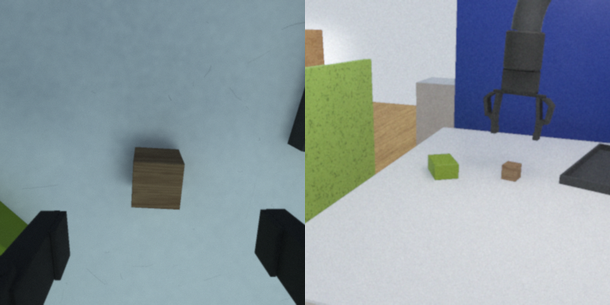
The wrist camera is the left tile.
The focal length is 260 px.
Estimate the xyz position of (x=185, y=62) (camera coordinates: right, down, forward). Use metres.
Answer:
(0.021, -0.059, 0.171)

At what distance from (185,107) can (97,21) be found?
0.255 feet

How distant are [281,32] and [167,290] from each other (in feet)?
0.710

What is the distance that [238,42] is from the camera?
169 millimetres

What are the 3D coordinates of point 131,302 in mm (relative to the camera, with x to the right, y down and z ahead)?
(-19, 133, 233)

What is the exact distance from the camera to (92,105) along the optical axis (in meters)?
0.178

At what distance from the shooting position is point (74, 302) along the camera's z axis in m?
0.232

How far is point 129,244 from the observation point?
0.214 meters

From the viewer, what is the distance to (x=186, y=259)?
0.721 feet

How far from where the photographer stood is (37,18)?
16.1 cm

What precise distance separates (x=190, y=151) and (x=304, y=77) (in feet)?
0.293

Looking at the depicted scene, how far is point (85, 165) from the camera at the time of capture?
0.192 m

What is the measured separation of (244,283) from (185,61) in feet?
0.627

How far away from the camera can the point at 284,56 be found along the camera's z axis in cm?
17.2

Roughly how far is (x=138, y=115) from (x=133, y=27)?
56mm

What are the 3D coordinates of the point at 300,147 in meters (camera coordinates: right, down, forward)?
(0.097, -0.003, 0.174)

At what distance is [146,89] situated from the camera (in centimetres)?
17.6
